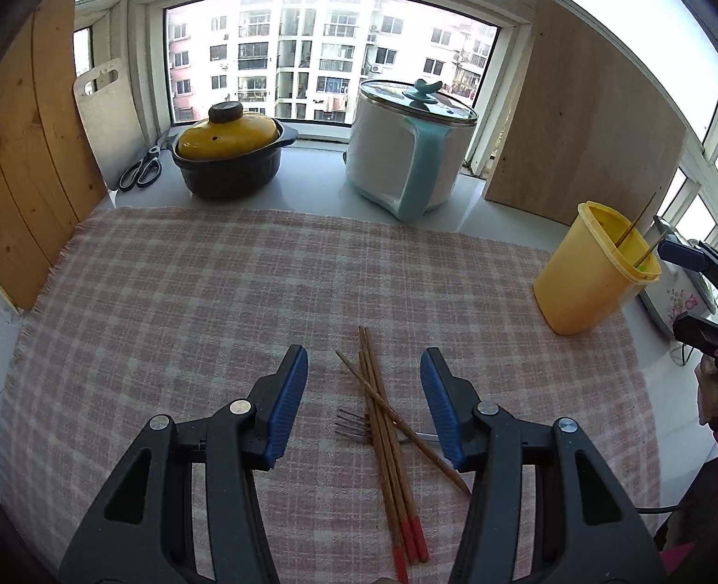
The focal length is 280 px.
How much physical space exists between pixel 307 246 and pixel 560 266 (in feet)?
0.987

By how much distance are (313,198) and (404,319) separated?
213 millimetres

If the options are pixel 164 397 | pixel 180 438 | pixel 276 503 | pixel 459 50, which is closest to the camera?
pixel 180 438

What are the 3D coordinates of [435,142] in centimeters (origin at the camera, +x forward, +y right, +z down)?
(26.1, 8.1, -15.6)

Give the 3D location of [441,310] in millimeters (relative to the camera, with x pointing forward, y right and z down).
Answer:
(292, 87, 20)

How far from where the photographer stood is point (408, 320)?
278 millimetres

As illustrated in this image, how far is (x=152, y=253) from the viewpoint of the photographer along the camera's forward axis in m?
0.276

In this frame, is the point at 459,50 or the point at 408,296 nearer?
the point at 408,296

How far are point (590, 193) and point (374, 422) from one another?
1.923ft

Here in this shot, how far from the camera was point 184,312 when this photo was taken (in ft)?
0.799

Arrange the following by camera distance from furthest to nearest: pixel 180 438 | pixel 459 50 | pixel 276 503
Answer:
pixel 459 50 > pixel 276 503 > pixel 180 438

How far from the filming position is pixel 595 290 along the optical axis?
224mm

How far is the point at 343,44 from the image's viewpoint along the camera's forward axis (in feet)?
1.174

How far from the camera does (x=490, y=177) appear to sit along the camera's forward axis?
0.430 metres

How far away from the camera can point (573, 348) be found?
285mm

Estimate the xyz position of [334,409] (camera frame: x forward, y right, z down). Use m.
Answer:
(0.218, -0.020, 0.096)

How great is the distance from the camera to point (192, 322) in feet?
0.786

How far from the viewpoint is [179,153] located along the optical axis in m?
0.284

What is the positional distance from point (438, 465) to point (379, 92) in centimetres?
40.5

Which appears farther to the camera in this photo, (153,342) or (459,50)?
(459,50)

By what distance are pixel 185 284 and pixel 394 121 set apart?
29.1cm

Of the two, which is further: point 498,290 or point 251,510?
point 498,290

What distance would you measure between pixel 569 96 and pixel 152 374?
679mm
